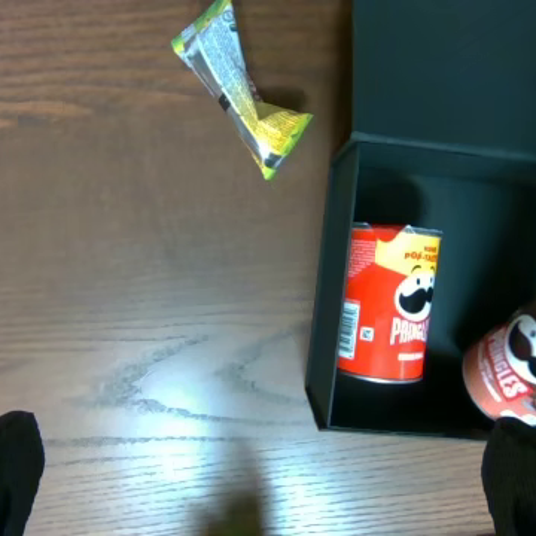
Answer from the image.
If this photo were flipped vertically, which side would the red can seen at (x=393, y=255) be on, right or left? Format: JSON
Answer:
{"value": "right"}
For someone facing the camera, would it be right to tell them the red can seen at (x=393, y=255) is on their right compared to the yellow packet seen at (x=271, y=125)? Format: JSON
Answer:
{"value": "no"}
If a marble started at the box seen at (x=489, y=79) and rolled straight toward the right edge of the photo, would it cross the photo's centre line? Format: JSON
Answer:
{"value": "no"}
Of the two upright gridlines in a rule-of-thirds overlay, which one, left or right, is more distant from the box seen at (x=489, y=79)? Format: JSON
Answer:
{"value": "left"}
